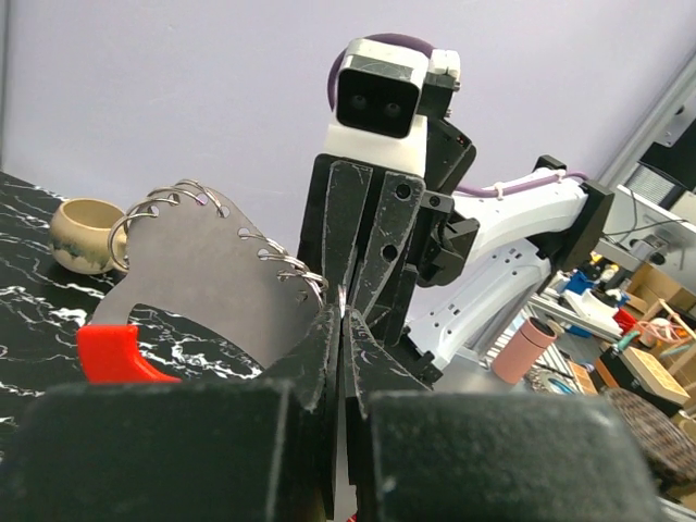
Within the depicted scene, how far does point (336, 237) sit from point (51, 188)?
2.696 feet

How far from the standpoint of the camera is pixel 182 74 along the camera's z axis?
701 mm

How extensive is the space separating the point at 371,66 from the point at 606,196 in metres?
0.370

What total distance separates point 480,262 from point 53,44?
0.758 meters

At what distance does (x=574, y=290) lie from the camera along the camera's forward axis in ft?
4.849

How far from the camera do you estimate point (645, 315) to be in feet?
12.372

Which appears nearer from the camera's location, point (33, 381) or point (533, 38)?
point (33, 381)

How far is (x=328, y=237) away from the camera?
0.700 ft

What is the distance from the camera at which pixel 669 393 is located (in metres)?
2.168

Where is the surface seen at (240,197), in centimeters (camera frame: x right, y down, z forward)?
(-20.4, -12.7, 79.4)

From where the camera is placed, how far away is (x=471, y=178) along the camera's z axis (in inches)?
31.00

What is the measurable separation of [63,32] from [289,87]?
37.3 centimetres

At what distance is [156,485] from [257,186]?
0.786 metres

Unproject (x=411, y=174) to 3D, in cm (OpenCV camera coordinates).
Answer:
(3.3, -4.8, 22.4)

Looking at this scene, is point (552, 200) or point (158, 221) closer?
point (158, 221)

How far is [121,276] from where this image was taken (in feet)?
2.112

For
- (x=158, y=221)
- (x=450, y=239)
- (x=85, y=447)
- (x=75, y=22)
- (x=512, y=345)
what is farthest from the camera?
(x=512, y=345)

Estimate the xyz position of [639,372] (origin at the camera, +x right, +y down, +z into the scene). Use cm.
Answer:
(158.5, 58.7, 228.8)

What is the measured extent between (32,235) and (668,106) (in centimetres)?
105.9

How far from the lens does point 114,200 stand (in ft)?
2.644

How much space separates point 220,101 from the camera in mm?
718

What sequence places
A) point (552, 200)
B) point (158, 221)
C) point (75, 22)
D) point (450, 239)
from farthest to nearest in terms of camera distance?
point (75, 22), point (552, 200), point (450, 239), point (158, 221)

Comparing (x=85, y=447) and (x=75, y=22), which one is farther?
(x=75, y=22)
